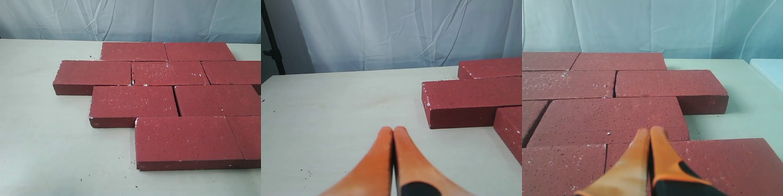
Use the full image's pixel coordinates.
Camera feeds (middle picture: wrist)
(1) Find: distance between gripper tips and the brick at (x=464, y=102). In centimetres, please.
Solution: roughly 32.0 centimetres
